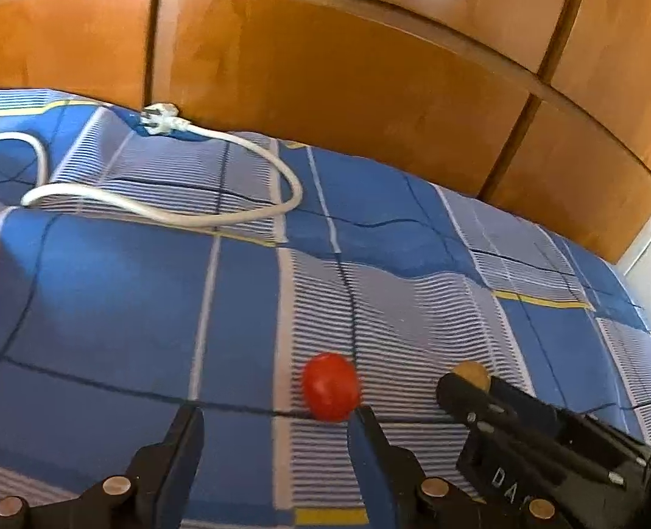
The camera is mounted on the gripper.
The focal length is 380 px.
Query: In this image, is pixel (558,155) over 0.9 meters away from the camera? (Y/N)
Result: N
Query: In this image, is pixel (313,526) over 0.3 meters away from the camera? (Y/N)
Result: N
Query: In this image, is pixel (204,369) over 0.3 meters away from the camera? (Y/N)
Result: N
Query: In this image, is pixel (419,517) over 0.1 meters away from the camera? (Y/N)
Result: N
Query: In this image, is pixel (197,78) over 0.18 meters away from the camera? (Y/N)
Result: Y
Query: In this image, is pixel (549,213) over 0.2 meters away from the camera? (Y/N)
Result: Y
